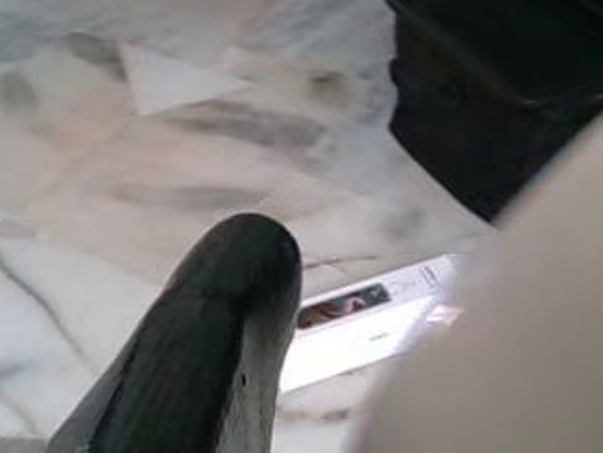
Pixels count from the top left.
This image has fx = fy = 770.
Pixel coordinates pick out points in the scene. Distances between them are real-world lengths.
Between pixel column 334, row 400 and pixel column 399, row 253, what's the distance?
242 mm
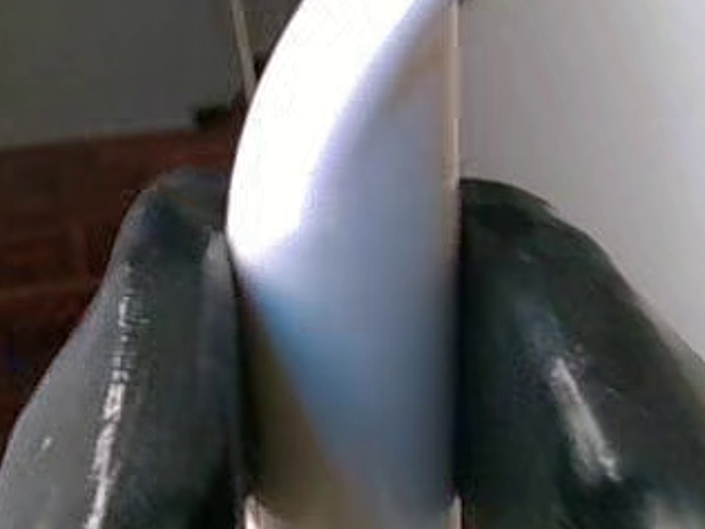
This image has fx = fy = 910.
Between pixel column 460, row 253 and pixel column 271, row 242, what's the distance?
16 mm
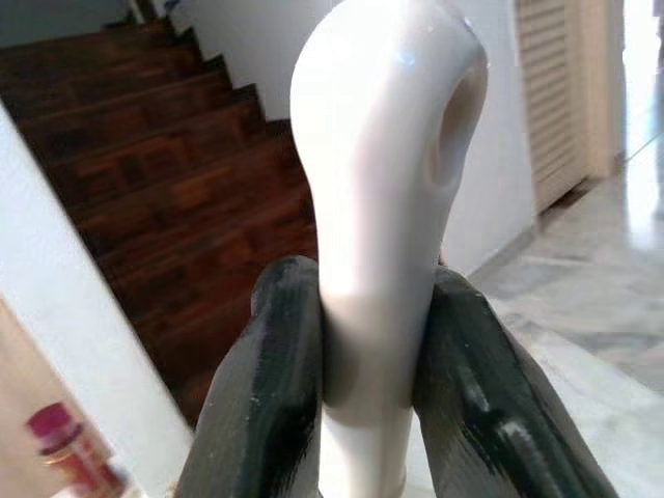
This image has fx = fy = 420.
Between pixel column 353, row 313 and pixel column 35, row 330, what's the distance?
928 mm
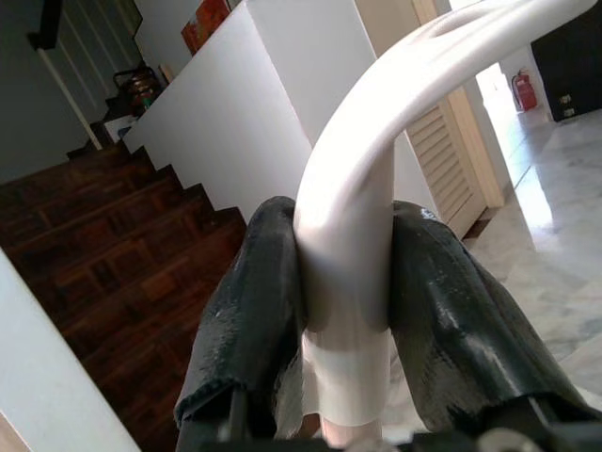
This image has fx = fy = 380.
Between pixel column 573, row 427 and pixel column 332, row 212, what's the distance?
59 mm
